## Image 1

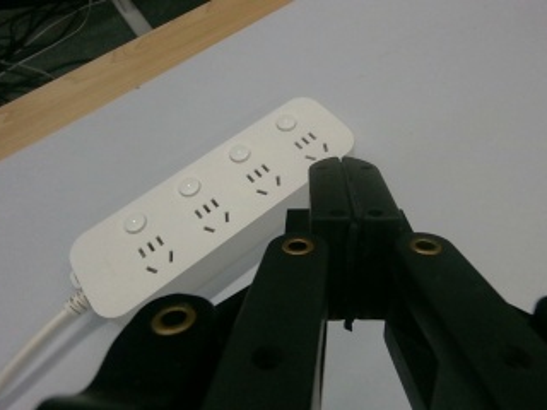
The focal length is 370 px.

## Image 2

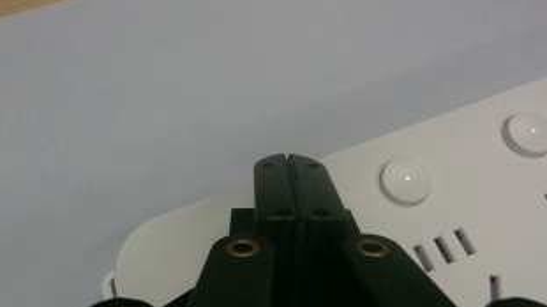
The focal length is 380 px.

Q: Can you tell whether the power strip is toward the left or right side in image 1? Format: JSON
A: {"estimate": "left"}
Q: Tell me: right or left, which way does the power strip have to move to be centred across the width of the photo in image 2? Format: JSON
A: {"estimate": "left"}
